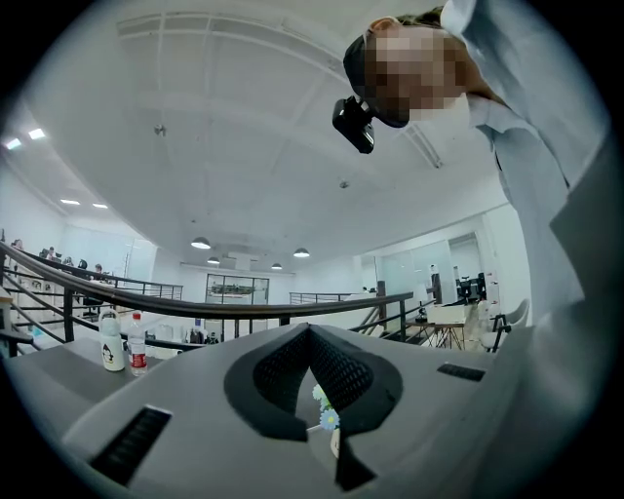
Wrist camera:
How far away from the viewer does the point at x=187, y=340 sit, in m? 5.200 m.
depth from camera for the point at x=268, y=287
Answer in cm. 694.6 cm.
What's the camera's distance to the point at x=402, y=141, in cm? 218.7 cm.
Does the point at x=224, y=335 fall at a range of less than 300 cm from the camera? No.
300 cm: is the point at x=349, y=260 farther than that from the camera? Yes.
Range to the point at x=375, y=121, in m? 1.892 m.
